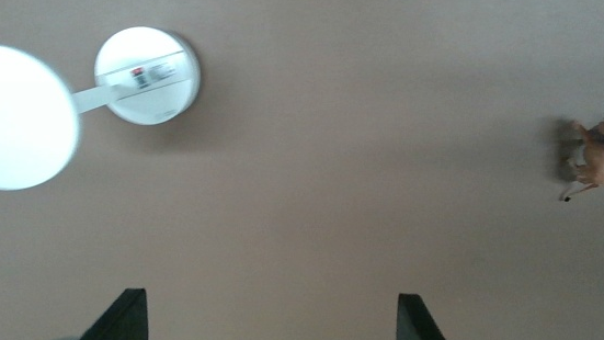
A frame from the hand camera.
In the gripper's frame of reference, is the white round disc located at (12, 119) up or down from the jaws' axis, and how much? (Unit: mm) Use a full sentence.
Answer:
In the gripper's frame, the vertical correction needed to align with the white round disc located at (12, 119) is 77 mm up.
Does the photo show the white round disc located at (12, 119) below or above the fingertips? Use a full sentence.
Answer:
The white round disc located at (12, 119) appears above the fingertips in the photo.
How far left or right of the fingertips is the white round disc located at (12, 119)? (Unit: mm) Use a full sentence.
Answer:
The lateral shift required before the jaws line up with the white round disc located at (12, 119) is 219 mm to the left.
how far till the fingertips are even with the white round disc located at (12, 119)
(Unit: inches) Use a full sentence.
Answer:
The remaining forward travel before the fingers are even with the white round disc located at (12, 119) is 7.1 in.
